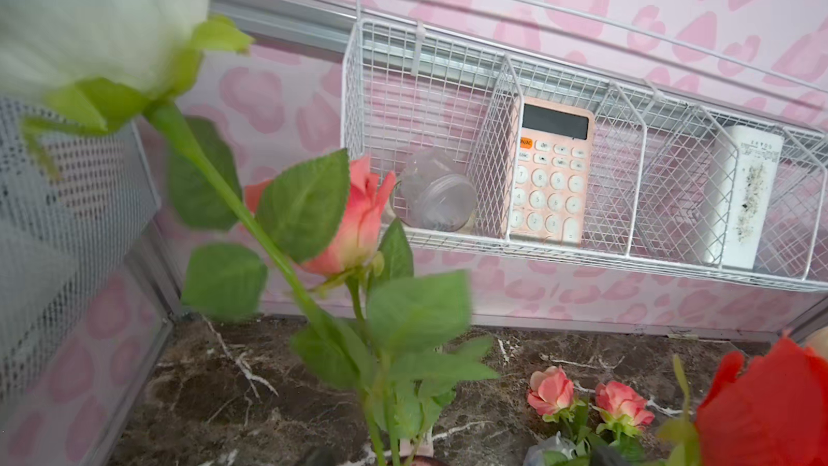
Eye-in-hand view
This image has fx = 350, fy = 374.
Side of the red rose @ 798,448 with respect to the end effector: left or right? Right, that's it.
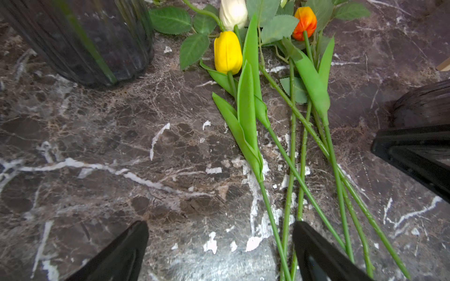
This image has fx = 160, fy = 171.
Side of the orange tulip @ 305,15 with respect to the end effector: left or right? Right, that's it.
